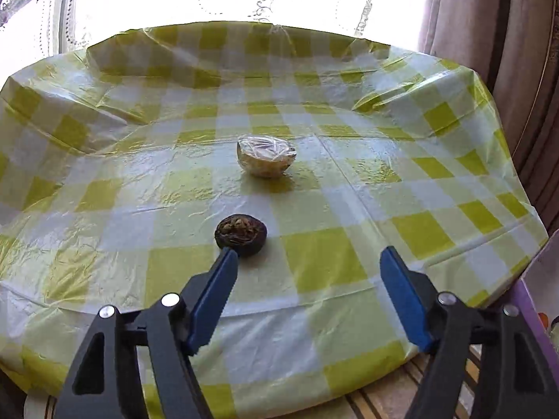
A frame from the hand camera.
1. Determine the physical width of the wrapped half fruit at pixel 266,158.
0.060 meters
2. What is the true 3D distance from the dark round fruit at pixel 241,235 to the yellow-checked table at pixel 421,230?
0.174 meters
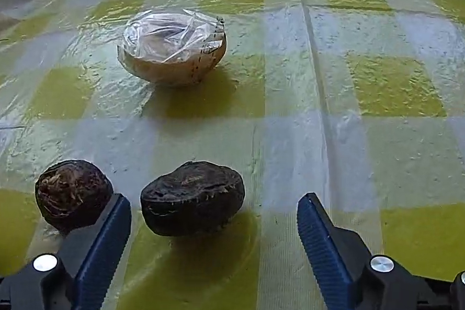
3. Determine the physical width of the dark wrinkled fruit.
0.040 meters
